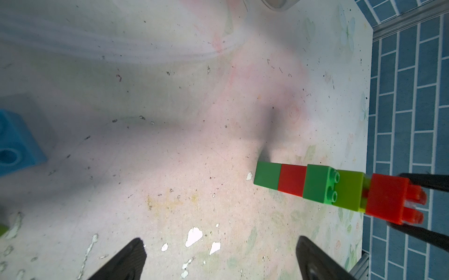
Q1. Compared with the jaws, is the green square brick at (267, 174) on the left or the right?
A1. right

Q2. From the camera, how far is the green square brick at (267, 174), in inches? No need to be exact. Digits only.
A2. 8

